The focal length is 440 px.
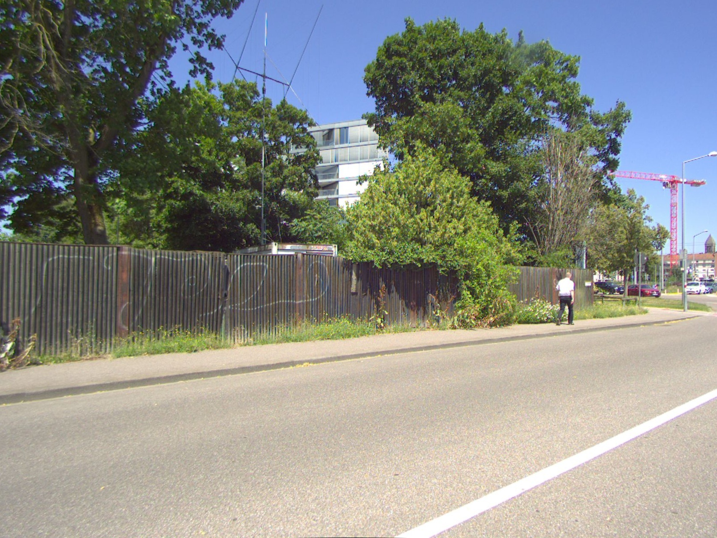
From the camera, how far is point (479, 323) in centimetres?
1411

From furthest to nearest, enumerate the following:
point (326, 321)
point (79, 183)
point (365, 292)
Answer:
point (79, 183), point (365, 292), point (326, 321)

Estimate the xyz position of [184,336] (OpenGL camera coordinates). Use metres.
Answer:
(-3.54, -1.33, -8.95)

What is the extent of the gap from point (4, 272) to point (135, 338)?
7.82 feet

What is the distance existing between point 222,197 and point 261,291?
18406 millimetres

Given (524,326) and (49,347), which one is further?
(524,326)

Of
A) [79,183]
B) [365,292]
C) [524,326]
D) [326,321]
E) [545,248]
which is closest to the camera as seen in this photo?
[326,321]

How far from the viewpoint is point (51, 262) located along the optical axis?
314 inches

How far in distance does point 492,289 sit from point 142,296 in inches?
412

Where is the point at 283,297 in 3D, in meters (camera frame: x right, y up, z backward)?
(-1.83, -0.67, -10.77)

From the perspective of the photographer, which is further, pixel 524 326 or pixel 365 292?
pixel 524 326

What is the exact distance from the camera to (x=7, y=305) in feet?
25.0

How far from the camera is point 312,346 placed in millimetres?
9202

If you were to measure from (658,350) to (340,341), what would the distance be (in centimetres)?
699

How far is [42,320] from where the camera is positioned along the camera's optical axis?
7.88 metres

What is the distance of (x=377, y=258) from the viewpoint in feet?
40.5

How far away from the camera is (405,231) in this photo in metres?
16.9

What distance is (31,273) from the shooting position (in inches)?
306

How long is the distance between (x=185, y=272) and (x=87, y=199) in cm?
783

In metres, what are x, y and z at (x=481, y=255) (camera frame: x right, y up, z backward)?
(4.27, 0.46, -15.41)

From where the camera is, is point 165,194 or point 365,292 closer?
point 365,292

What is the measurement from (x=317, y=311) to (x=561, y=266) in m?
12.3

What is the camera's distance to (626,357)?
867 cm
